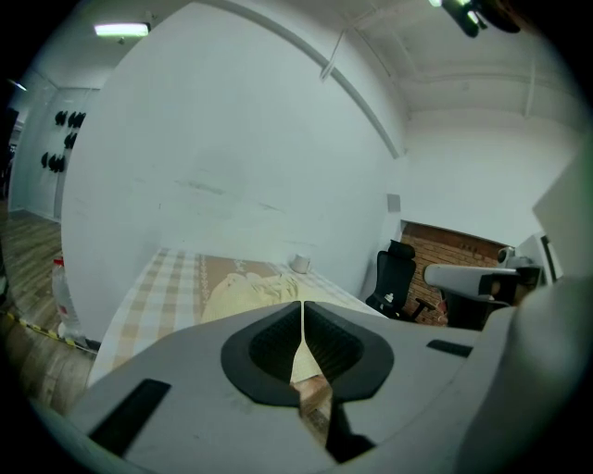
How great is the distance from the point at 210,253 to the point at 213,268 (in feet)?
0.371

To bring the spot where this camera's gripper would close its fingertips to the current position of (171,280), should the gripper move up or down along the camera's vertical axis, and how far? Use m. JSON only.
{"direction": "down", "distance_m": 0.076}

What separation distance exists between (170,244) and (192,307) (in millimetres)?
340

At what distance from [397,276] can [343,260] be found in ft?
2.344

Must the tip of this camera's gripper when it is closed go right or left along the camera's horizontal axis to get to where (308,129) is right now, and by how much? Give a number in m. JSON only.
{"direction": "right", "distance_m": 0.050}

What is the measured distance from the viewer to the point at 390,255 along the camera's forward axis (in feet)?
4.259

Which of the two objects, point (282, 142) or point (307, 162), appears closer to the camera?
point (282, 142)

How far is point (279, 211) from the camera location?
686 millimetres

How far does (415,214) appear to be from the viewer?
1.211 meters

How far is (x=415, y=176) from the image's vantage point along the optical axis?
1.196 m

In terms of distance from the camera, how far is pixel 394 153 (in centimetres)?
118.8

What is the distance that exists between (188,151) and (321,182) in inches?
26.21

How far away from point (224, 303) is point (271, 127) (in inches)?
27.94

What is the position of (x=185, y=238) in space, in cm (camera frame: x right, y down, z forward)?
(-44.9, 0.8, 47.9)

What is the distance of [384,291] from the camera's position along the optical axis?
125.3cm

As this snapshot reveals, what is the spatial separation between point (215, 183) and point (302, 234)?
1.705 feet

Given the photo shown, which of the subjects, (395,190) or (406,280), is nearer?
(406,280)

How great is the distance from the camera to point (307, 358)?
0.241 m

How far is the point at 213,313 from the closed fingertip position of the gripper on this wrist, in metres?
0.303

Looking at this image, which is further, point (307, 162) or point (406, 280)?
point (406, 280)

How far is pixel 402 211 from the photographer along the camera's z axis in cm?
130.9

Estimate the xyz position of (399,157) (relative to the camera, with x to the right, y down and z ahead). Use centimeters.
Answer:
(117.8, -90.4, 126.7)

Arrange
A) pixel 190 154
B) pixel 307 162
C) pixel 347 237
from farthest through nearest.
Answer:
pixel 347 237
pixel 307 162
pixel 190 154

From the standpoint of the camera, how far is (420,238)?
128.3 cm

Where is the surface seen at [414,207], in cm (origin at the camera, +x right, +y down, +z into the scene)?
(124.9, -30.4, 121.6)

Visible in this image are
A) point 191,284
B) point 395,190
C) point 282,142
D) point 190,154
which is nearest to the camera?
point 191,284

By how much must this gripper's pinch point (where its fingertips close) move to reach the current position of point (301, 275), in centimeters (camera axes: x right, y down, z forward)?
(1.6, 14.8, 59.4)
